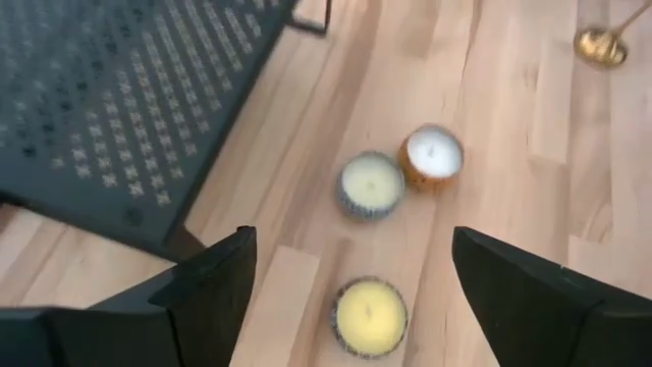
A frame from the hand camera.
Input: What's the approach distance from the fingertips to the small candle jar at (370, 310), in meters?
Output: Approx. 0.116 meters.
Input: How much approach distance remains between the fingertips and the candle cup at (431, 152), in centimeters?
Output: Estimated 21.7 centimeters.
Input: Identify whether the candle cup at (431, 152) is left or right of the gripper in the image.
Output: Right, I think.
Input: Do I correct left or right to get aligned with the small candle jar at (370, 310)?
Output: Right for the small candle jar at (370, 310).
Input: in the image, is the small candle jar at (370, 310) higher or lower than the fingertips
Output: The small candle jar at (370, 310) is lower in the image.
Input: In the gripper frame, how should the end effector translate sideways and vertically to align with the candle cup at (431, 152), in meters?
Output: To center the candle cup at (431, 152) on the tool axis, the gripper moves 0.089 meters right and 0.023 meters down.
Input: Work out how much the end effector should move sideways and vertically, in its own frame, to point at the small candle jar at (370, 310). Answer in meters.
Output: The gripper should go 0.022 meters right and 0.126 meters down.
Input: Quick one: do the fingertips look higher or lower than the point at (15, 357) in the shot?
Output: In the shot, the fingertips appear higher than the point at (15, 357).
